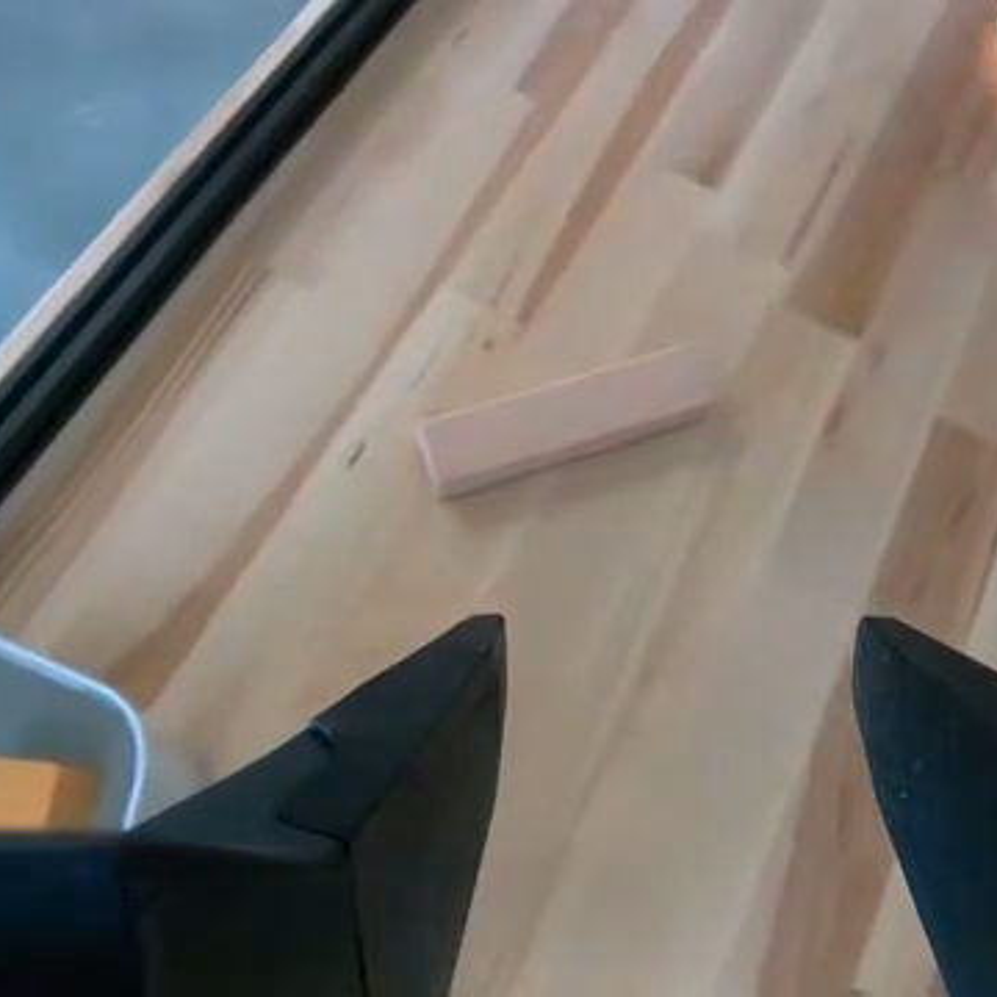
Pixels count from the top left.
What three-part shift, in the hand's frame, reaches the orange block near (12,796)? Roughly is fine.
left: 0.20 m, down: 0.12 m, forward: 0.13 m
